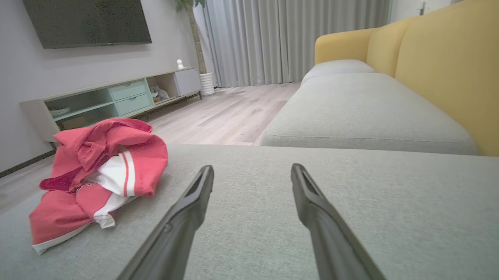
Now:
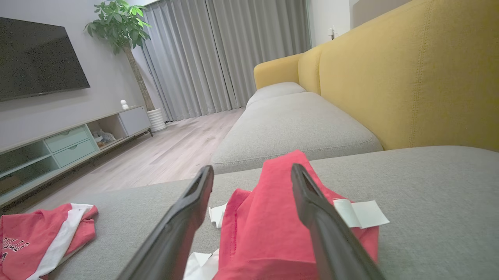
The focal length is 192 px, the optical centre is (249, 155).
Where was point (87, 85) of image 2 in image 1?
[149, 41]
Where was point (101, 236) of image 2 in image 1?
[165, 185]
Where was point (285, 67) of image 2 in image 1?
[353, 41]
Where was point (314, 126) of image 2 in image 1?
[395, 113]
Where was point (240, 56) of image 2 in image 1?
[303, 25]
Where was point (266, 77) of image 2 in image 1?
[328, 51]
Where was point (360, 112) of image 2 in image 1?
[454, 105]
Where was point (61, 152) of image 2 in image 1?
[122, 101]
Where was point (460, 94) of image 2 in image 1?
out of view
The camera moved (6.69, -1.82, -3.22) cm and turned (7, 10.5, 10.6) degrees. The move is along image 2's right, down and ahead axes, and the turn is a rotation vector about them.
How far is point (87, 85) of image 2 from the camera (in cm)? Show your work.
In image 1: (149, 41)
Lens distortion: too large to triangulate
Estimated depth ≈ 229.4 cm
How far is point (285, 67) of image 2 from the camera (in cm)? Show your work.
In image 1: (353, 41)
Lens distortion: small
With the camera's turn undone = (353, 41) rotated by (-7, -10.5, -10.6) degrees = (289, 65)
Disparity in x = 289 - 285 = 4 px, too small to triangulate
Estimated depth ≈ 254.1 cm
